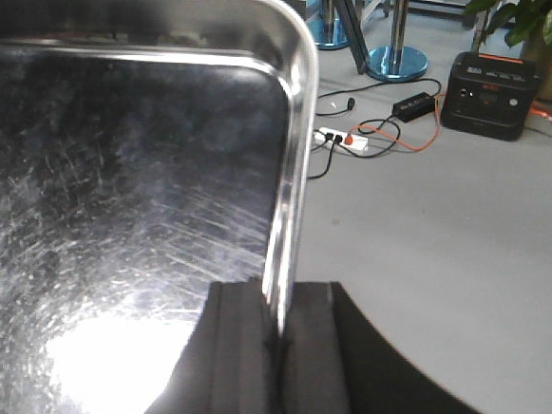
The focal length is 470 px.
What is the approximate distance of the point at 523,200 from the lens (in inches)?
54.46

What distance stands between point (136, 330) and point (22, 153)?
0.093 metres

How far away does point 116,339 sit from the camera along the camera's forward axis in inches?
6.30

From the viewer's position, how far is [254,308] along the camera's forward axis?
0.106 metres

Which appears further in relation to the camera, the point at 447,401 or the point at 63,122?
the point at 63,122

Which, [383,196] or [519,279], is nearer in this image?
[519,279]

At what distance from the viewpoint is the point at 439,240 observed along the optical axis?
1276 mm

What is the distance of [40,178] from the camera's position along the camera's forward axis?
187 mm

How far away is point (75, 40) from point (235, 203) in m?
0.114

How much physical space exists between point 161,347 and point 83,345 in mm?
28

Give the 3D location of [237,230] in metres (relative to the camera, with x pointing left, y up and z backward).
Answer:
(0.014, -0.008, -0.167)

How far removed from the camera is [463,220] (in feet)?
4.368

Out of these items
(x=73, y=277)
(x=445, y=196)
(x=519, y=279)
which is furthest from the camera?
(x=445, y=196)

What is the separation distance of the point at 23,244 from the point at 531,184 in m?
1.508

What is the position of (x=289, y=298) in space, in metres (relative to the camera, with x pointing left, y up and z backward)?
(-0.003, -0.022, -0.113)

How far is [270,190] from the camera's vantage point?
17.2 cm

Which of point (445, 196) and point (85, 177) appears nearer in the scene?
point (85, 177)

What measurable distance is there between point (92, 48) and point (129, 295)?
113 mm

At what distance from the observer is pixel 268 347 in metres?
0.099

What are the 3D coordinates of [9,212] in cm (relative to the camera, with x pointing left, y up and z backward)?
(10.5, -0.2, -18.4)

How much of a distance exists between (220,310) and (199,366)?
1.7 cm

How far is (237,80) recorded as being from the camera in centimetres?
18.8

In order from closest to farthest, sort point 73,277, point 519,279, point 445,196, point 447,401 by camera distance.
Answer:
1. point 447,401
2. point 73,277
3. point 519,279
4. point 445,196
